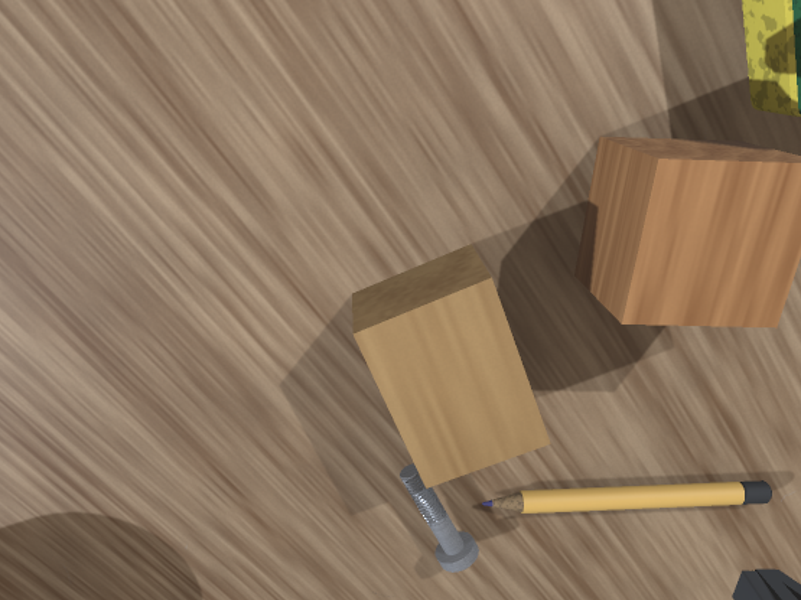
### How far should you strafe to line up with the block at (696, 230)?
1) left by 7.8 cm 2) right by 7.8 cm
2

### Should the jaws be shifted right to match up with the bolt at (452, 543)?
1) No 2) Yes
2

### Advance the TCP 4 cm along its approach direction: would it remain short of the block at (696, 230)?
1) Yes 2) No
1

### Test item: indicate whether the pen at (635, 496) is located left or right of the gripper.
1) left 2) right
2

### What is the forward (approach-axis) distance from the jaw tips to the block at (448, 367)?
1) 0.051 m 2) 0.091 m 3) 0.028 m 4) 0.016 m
2

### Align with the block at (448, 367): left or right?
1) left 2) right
2

